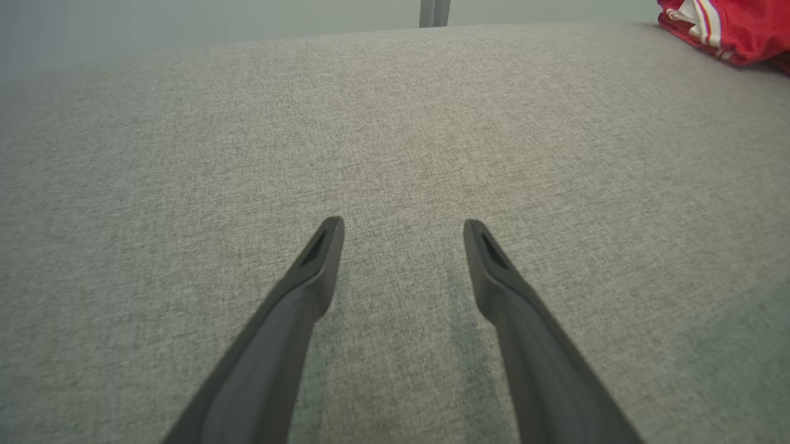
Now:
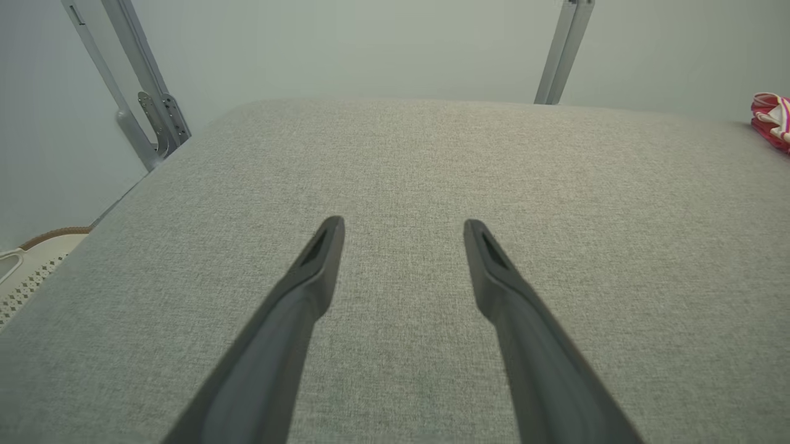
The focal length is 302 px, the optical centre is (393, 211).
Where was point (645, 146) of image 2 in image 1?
[563, 68]
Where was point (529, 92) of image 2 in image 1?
[412, 14]
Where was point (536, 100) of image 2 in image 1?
[421, 22]
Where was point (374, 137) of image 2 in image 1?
[138, 126]
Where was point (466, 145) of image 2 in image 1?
[305, 111]
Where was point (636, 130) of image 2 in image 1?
[545, 47]
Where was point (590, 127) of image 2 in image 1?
[489, 50]
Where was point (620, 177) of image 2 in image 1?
[545, 124]
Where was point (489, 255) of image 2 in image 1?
on the gripper
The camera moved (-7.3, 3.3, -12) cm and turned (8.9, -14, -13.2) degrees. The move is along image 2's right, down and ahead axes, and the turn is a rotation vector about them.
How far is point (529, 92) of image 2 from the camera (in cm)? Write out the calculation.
Same point in image 1: (412, 14)
Lens distortion: small
Without the rotation = (412, 14) rotated by (-8.9, 14, 13.2) degrees = (523, 83)
Disparity in y = 83 − 92 = -9 px, too small to triangulate
Depth ≈ 71.6 cm
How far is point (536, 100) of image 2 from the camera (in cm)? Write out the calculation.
Same point in image 1: (421, 22)
Lens distortion: small
Without the rotation = (421, 22) rotated by (-8.9, 14, 13.2) degrees = (531, 91)
Disparity in y = 91 − 100 = -9 px, too small to triangulate
Depth ≈ 72.7 cm
